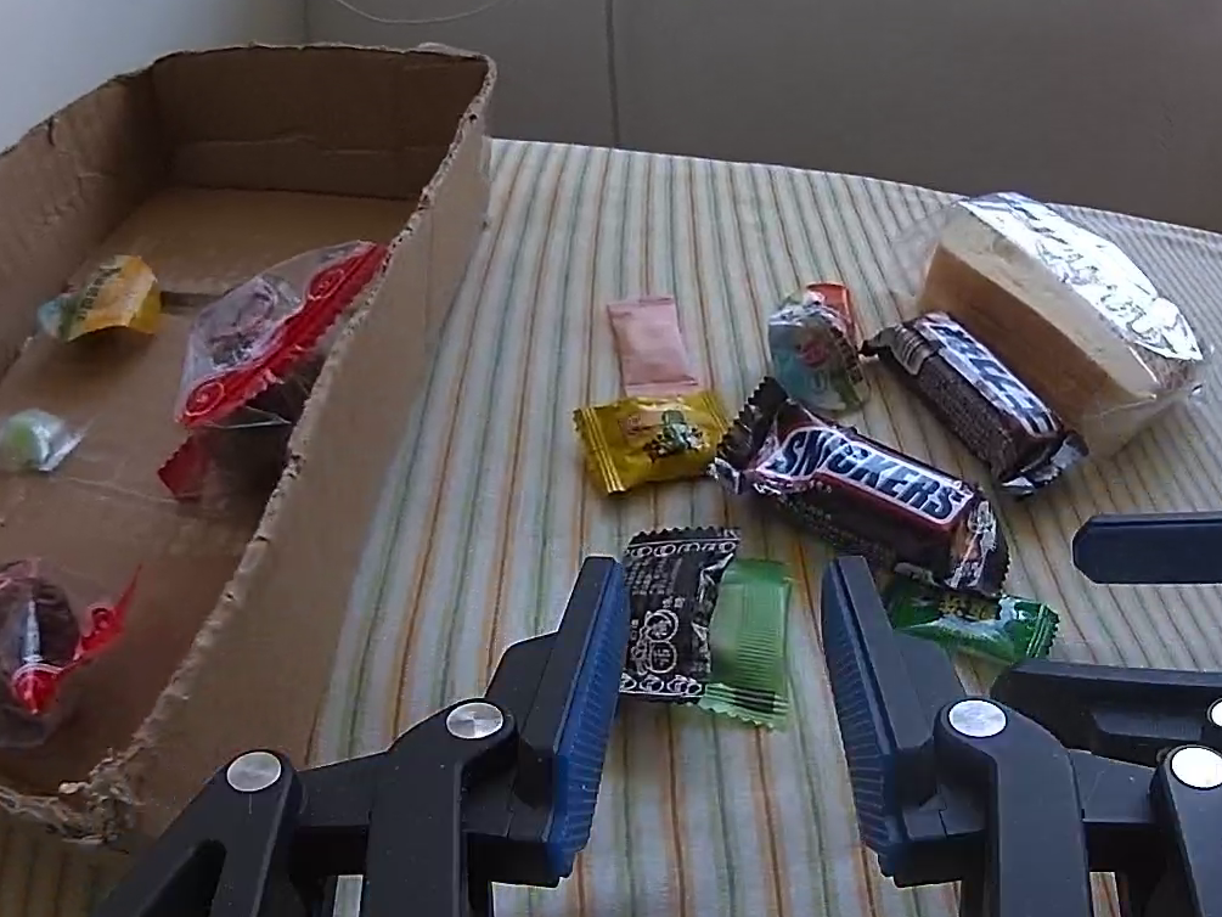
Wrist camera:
- further back: the pink sachet or the yellow packet at column 641, row 437: The pink sachet
- the cardboard box observed depth: 25 centimetres
- the yellow packet at column 641, row 437 measured width: 2 centimetres
